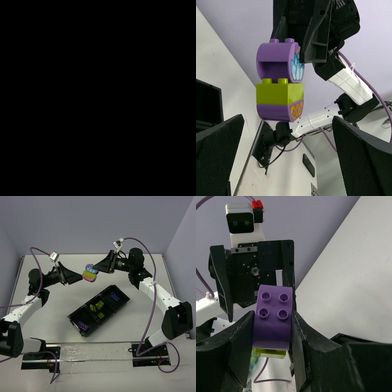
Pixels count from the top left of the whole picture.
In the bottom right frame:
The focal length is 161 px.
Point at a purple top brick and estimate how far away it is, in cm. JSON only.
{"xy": [273, 318], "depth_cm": 13.5}
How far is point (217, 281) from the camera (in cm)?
24.5
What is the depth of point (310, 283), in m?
0.721
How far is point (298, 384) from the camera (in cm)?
8.6
